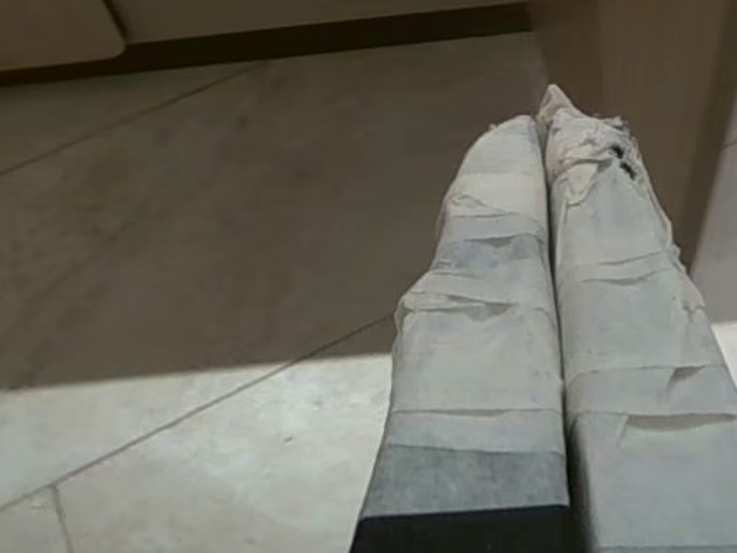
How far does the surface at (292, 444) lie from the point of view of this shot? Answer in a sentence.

Relative to the camera, the surface at (292, 444) sits at a depth of 78.6 cm.

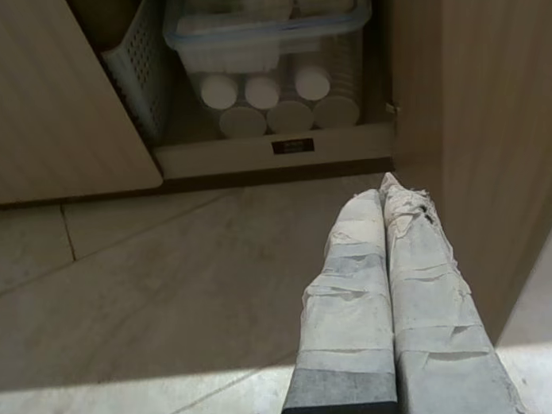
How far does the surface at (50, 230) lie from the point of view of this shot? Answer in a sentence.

Relative to the camera, the surface at (50, 230) sits at a depth of 99.6 cm.

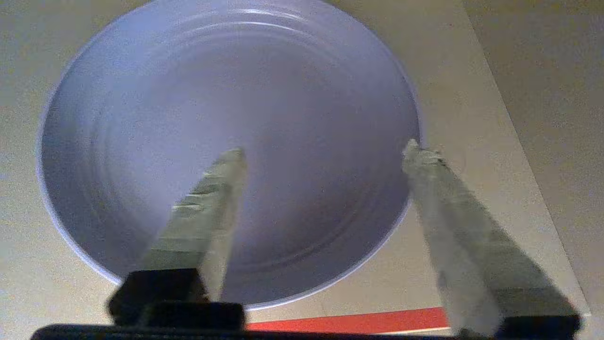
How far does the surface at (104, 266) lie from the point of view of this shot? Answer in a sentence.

Relative to the camera, the surface at (104, 266) sits at a depth of 13.5 cm.

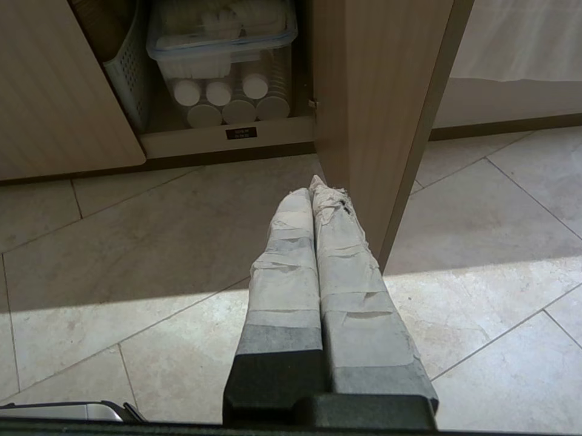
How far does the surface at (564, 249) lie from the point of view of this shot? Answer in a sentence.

Relative to the camera, the surface at (564, 249) sits at a depth of 82.4 cm.

